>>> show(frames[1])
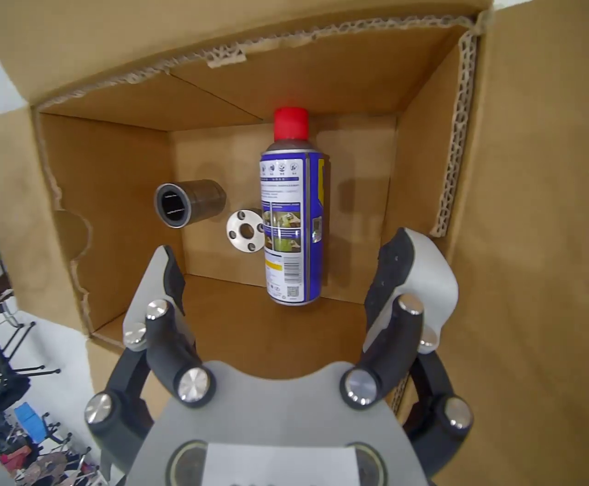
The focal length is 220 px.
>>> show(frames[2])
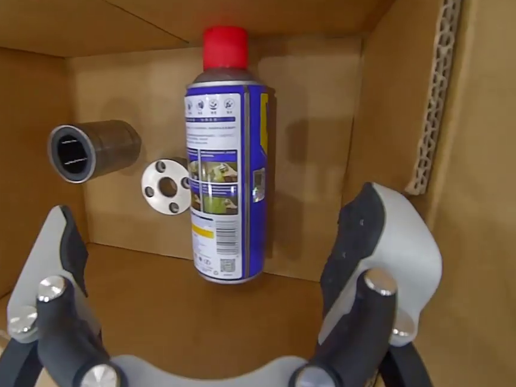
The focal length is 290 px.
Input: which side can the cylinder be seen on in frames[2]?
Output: left
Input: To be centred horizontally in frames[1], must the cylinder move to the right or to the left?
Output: right
